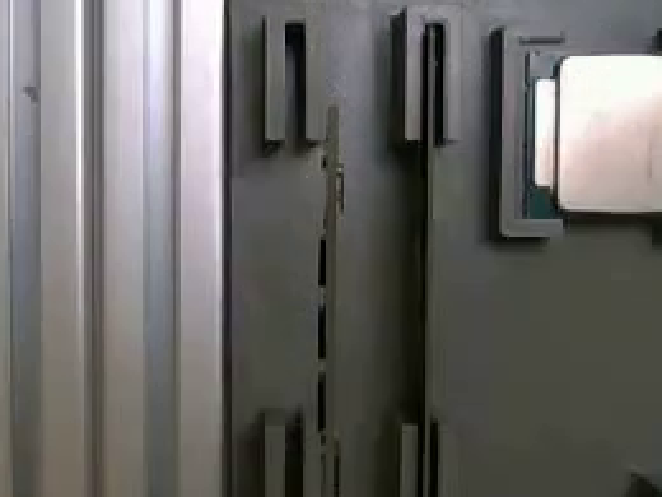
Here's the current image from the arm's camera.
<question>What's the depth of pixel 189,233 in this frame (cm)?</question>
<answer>Somewhere near 28.8 centimeters.</answer>
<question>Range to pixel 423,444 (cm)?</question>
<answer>The depth is 27.4 centimeters.</answer>
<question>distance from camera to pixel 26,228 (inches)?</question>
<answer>That's 11.3 inches.</answer>
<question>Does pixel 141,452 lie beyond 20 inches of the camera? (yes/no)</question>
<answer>no</answer>
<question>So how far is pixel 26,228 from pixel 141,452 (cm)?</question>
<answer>I'd say 7.4 centimeters.</answer>
